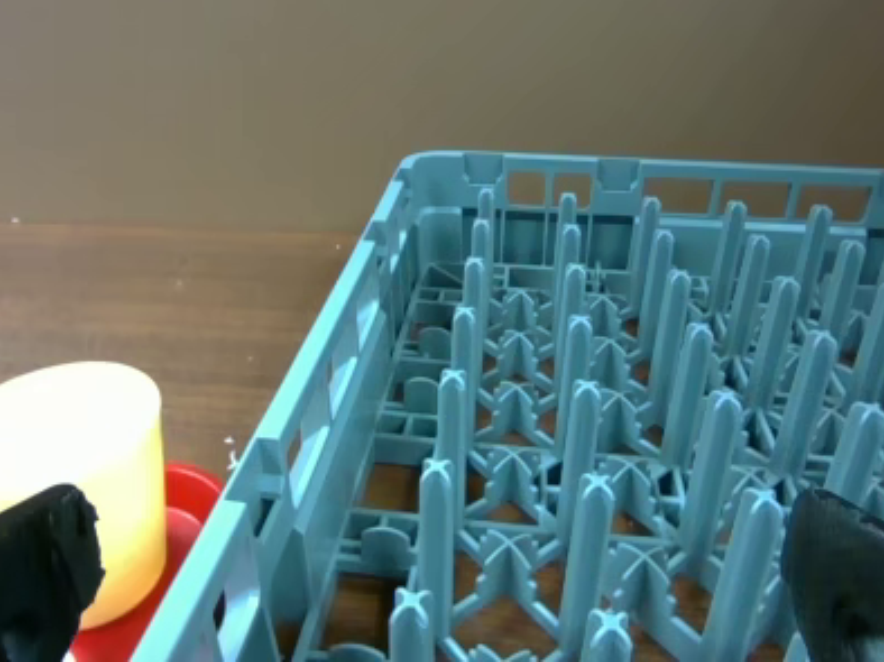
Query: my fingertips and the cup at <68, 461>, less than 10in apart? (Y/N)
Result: Y
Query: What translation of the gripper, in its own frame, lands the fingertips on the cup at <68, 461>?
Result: 5.2in left / 4.0in down / 5.1in forward
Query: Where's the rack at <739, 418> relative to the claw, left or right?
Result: right
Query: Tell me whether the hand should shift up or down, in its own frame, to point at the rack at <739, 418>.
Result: down
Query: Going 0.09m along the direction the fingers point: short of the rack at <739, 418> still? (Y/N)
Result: Y
